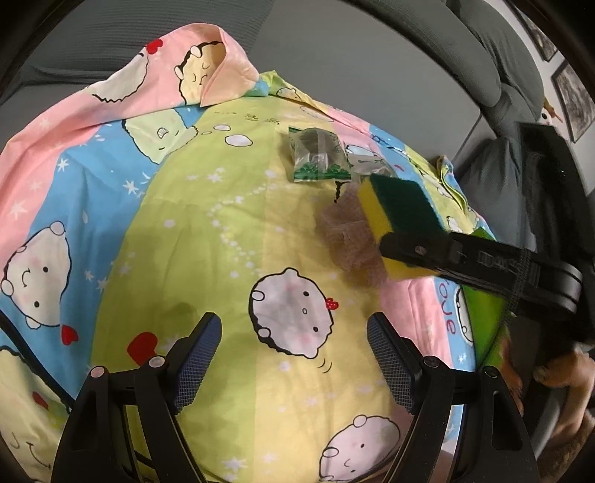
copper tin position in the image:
not in this picture
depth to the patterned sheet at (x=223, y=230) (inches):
7.3
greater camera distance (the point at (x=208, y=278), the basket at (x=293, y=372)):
not in this picture
